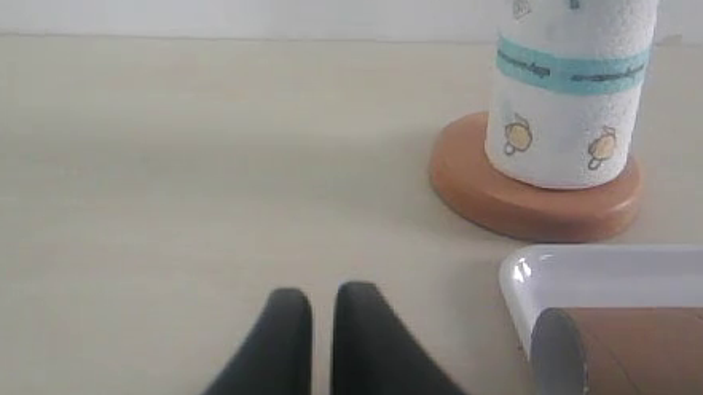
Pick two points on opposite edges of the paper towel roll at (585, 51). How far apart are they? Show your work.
Actual span ≈ 7.3 cm
Opposite edges: (501, 41), (647, 59)
Span in the image = √((647 − 501)² + (59 − 41)²) = 147 px
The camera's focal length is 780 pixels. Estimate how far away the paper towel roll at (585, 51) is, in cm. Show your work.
Depth = focal length × actual span ÷ span in the image = 780 × 7.3 ÷ 147 = 38.7 cm
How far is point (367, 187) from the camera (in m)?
0.492
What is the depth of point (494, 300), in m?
0.405
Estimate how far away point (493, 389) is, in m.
0.354
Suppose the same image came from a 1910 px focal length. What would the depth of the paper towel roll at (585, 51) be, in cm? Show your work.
Depth = focal length × actual span ÷ span in the image = 1910 × 7.3 ÷ 147 = 94.9 cm
